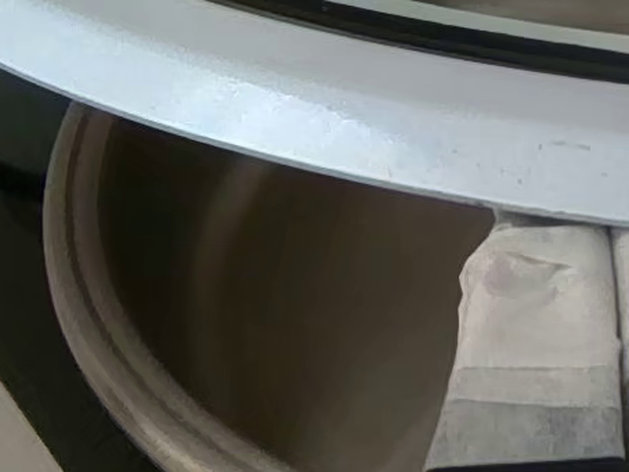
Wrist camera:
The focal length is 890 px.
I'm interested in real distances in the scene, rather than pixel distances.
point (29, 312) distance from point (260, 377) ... 14 cm
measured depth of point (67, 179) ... 27 cm
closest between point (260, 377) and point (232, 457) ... point (232, 457)
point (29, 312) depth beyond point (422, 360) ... 9 cm
